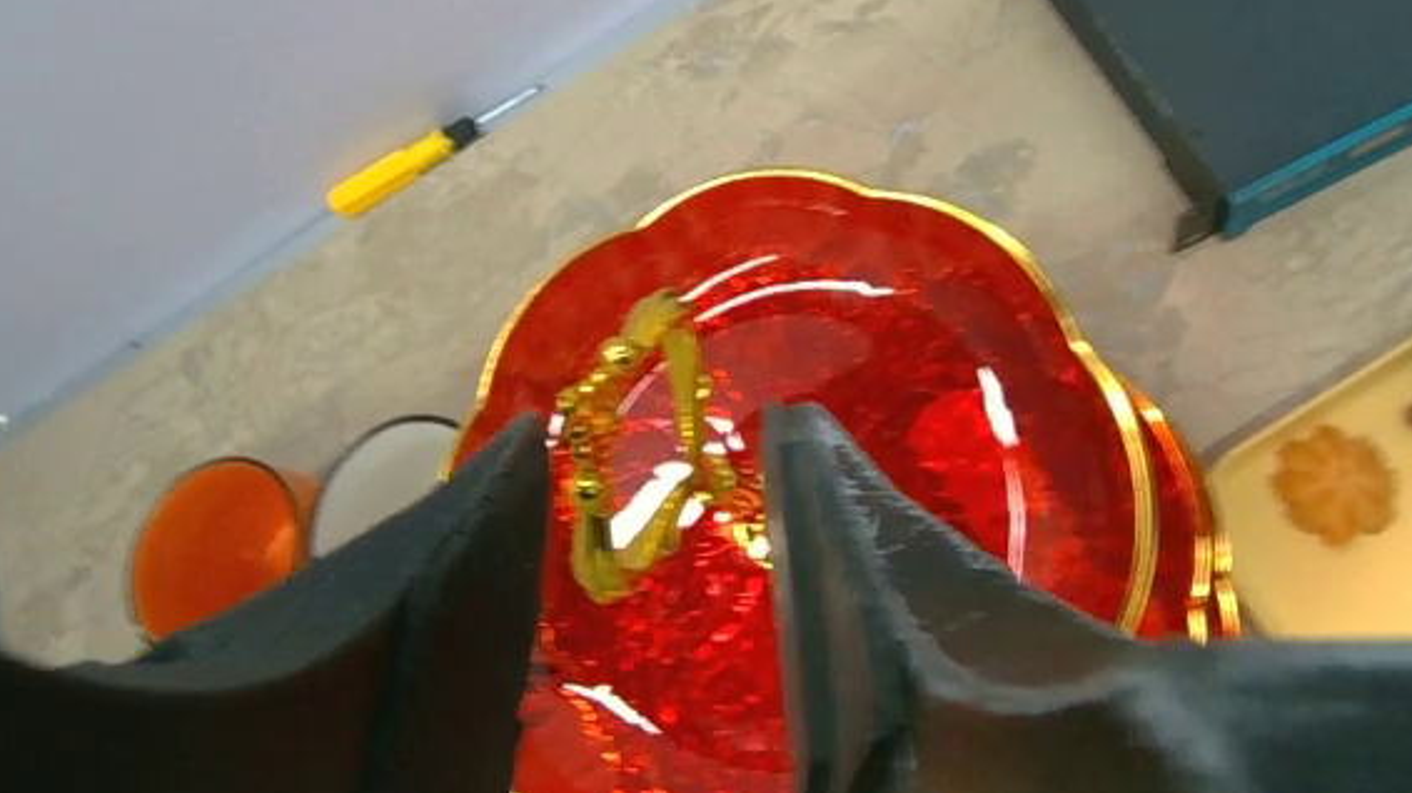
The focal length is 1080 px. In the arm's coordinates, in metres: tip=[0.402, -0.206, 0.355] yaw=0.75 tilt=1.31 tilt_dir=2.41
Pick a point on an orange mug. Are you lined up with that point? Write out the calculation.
Orange mug: at (225, 532)
Where the gripper would land, going straight down: (953, 657)
Error right in the image ≈ -0.320 m
Error up in the image ≈ 0.055 m
Image right, in the arm's axes = (cos(yaw), sin(yaw)) = (cos(0.75), sin(0.75)) = (0.732, 0.682)
Image up, in the arm's axes = (-sin(yaw), cos(yaw)) = (-0.682, 0.732)
Move = error right · image right + error up · image up = -0.320 · (0.732, 0.682) + 0.055 · (-0.682, 0.732) = (-0.272, -0.178) m
Goal = tip + move = (0.402, -0.206) + (-0.272, -0.178) = (0.130, -0.384) m
Distance to move = √((-0.272)² + (-0.178)²) = 0.325 m
Lined up (within 0.02 m)? 0.325 ≥ 0.02, so no
